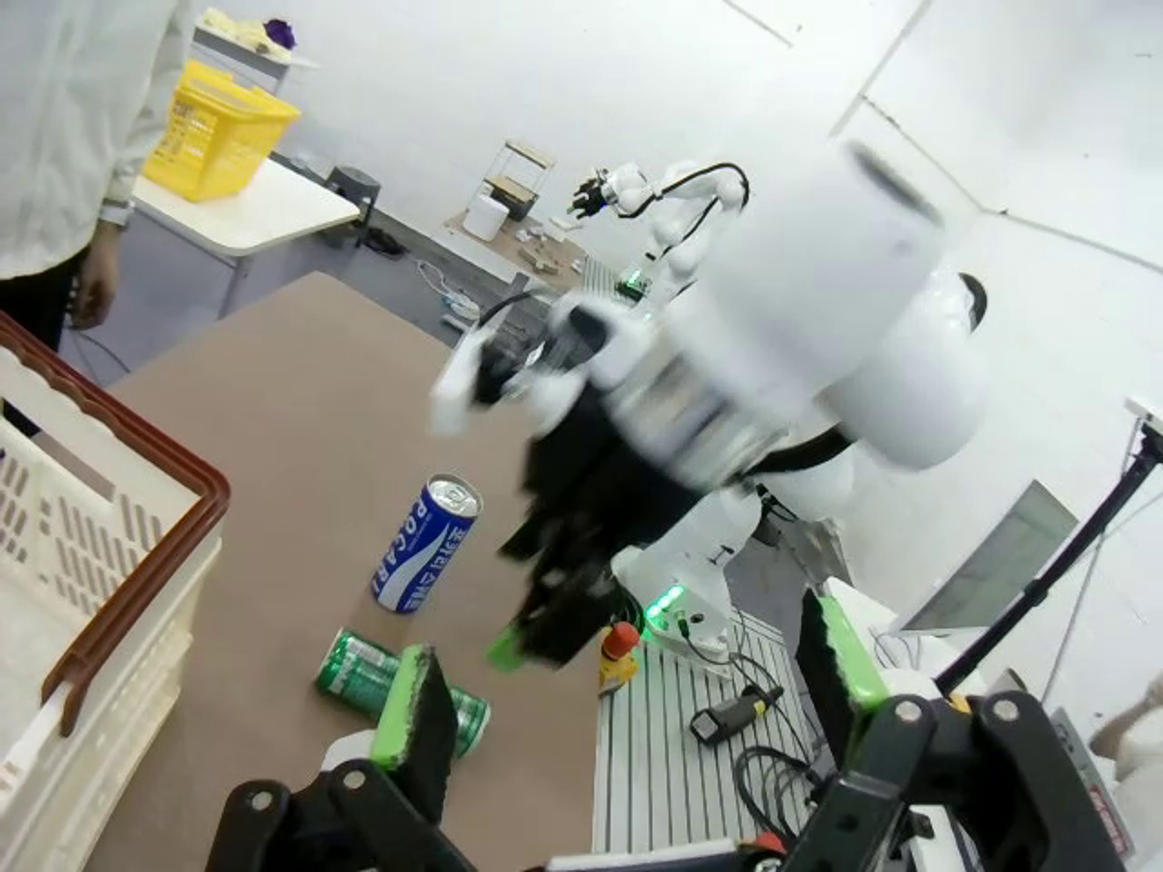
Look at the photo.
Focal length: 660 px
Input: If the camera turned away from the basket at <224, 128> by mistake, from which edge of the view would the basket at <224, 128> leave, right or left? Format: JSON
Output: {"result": "left"}
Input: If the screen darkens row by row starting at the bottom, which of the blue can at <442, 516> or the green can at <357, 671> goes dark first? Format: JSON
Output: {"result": "the green can"}
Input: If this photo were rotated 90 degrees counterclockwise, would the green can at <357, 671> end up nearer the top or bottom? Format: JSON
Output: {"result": "bottom"}
